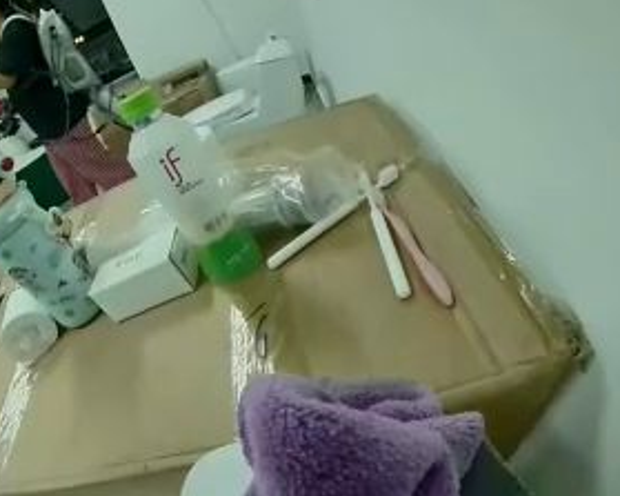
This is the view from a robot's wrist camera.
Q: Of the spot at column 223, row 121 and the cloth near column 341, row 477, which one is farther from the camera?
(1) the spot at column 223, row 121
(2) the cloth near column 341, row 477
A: 1
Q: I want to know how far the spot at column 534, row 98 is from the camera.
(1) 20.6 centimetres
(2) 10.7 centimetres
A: 1
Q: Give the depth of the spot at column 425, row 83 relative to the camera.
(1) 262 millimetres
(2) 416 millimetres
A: 2
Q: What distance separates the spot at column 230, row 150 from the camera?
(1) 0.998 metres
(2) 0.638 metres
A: 2
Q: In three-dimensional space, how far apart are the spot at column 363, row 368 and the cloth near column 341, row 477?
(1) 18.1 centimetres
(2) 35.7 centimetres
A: 1
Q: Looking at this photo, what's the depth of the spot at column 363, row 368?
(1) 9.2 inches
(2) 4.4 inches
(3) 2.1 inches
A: 1
